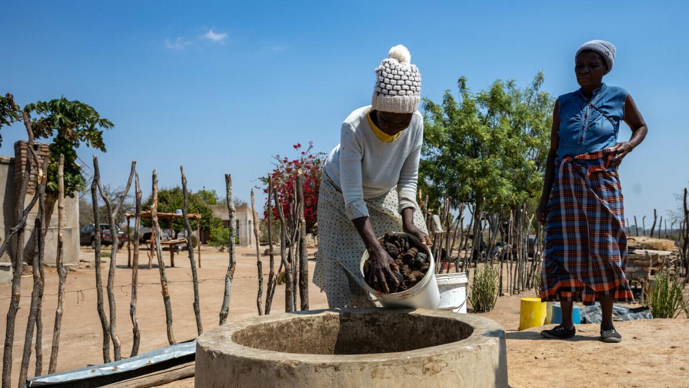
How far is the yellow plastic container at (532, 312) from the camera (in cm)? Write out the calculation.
Edge pixels: (528, 297), (528, 329)
True size ≈ 30.1 cm
Size in the image = 329 − 297 = 32 px
Focal length ≈ 560 px
Depth = focal length × true size / size in the image = 560 × 30.1 / 32 = 526.8 cm
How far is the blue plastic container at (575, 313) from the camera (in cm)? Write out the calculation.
Edge pixels: (551, 313), (581, 314)
True size ≈ 29.4 cm
Size in the image = √((581 − 551)² + (314 − 313)²) = 30 px
Depth = focal length × true size / size in the image = 560 × 29.4 / 30 = 548.8 cm
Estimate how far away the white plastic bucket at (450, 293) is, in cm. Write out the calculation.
Edge pixels: (455, 272), (455, 312)
True size ≈ 34.0 cm
Size in the image = 312 − 272 = 40 px
Depth = focal length × true size / size in the image = 560 × 34.0 / 40 = 476.0 cm
